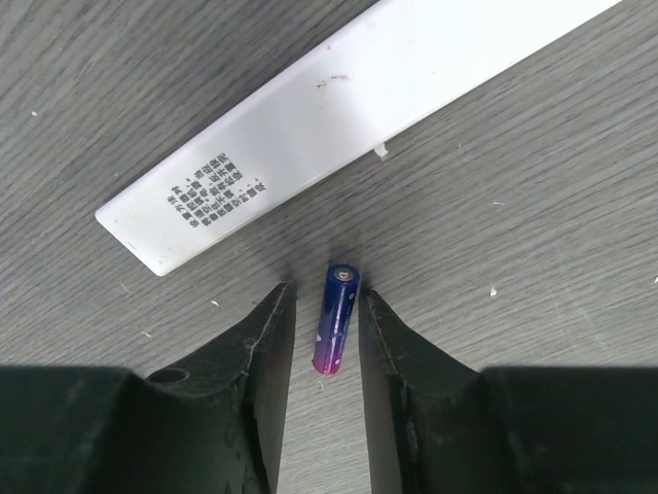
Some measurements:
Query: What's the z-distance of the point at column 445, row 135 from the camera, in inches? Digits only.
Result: 4.6
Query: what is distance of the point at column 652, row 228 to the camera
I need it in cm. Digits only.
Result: 12.6
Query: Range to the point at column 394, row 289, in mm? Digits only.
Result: 147
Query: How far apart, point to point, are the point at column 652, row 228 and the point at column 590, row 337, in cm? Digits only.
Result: 4.4
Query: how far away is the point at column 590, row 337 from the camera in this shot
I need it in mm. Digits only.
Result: 152
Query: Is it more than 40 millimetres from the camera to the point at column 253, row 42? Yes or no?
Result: Yes
